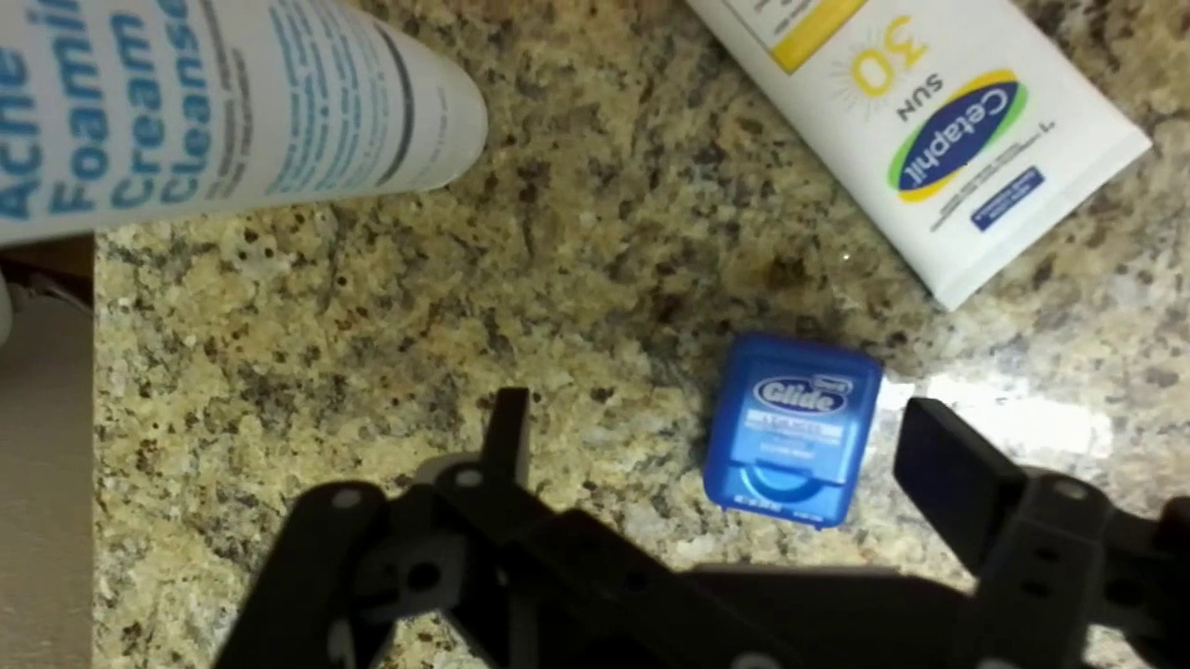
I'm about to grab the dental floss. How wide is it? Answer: About 4.0cm across.
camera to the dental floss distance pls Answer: Maybe 18.2cm.
